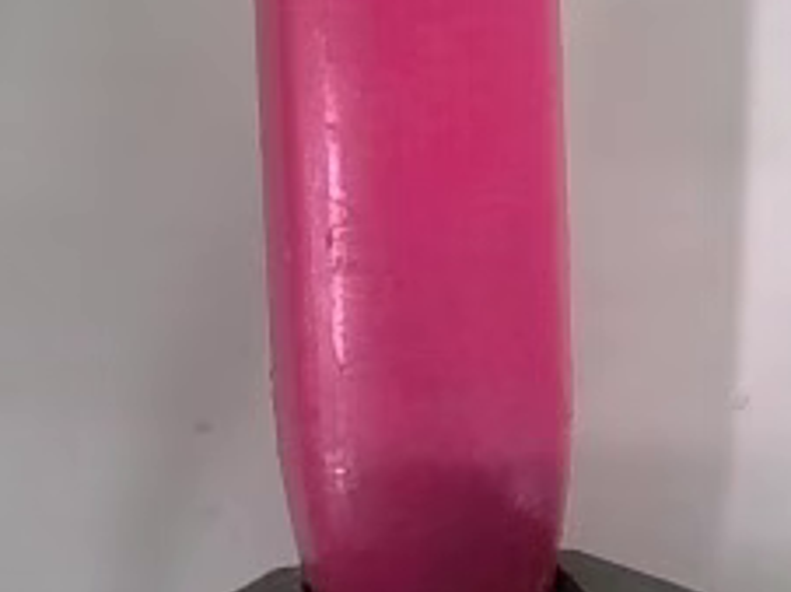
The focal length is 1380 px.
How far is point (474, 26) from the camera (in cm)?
8.6
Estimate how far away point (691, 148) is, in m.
0.114
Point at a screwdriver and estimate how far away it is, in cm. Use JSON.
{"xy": [411, 355], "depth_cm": 8.5}
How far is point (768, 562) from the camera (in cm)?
11.3
